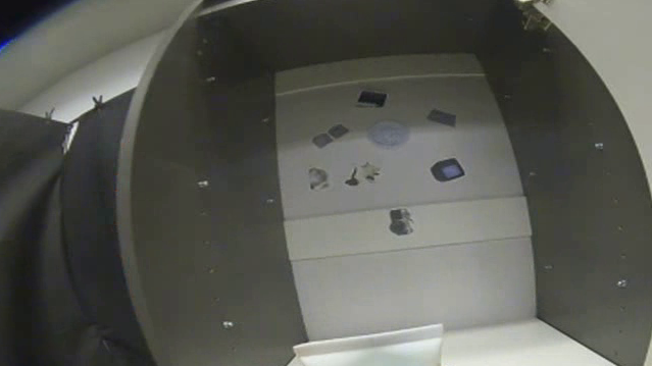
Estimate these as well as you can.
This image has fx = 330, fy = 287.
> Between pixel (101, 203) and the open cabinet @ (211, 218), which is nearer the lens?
The open cabinet @ (211, 218).
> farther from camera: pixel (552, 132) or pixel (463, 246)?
Pixel (463, 246).
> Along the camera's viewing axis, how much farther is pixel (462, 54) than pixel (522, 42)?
Around 20.9 centimetres.
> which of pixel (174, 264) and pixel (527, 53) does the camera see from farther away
Pixel (527, 53).
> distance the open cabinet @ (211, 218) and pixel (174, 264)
Around 8.6 centimetres.
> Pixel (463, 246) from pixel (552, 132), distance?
Around 25.6 centimetres.
